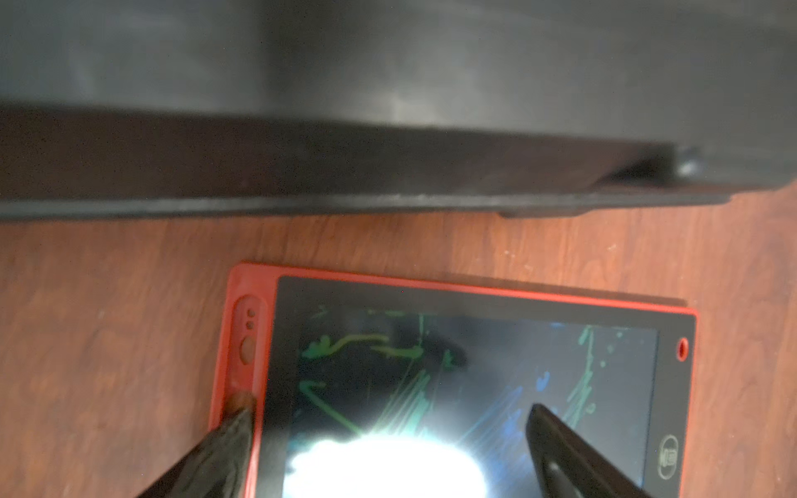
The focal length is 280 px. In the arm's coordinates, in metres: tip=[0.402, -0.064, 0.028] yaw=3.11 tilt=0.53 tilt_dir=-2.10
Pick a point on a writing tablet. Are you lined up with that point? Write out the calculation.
Writing tablet: pixel (474, 367)
Spot straight below the gripper: (386, 401)
Gap right in the image ≈ 0.037 m
Gap up in the image ≈ 0.008 m
Image right, in the arm's axes = (cos(yaw), sin(yaw)) = (cos(3.11), sin(3.11)) = (-1.000, 0.032)
Image up, in the arm's axes = (-sin(yaw), cos(yaw)) = (-0.032, -1.000)
Move = gap right × image right + gap up × image up = 0.037 × (-1.000, 0.032) + 0.008 × (-0.032, -1.000) = (-0.037, -0.007) m
Target = tip + move = (0.402, -0.064) + (-0.037, -0.007) = (0.365, -0.071) m
Length of the move = √((-0.037)² + (-0.007)²) = 0.038 m
Lined up (within 0.02 m)? 0.038 ≥ 0.02, so no
